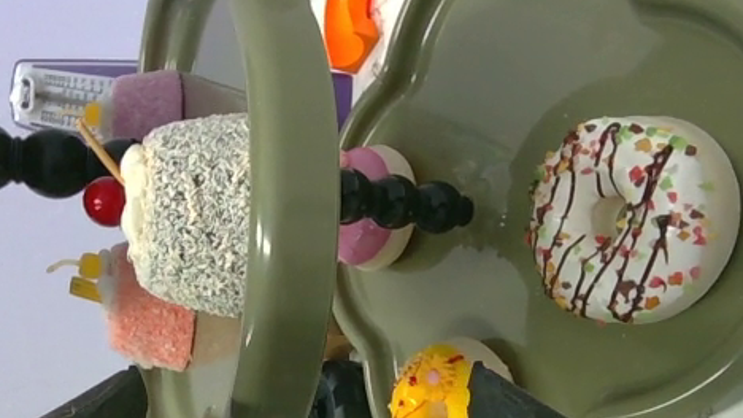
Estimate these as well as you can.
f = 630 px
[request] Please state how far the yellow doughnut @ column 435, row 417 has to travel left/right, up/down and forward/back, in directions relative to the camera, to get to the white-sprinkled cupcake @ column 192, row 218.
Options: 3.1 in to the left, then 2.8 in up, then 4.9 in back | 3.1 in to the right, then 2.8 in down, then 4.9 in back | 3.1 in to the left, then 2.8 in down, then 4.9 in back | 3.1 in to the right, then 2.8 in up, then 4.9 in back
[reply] 3.1 in to the left, then 2.8 in up, then 4.9 in back
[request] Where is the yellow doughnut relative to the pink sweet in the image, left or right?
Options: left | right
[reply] right
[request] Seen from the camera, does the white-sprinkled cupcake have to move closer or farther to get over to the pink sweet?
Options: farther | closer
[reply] farther
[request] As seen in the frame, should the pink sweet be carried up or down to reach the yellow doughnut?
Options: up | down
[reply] down
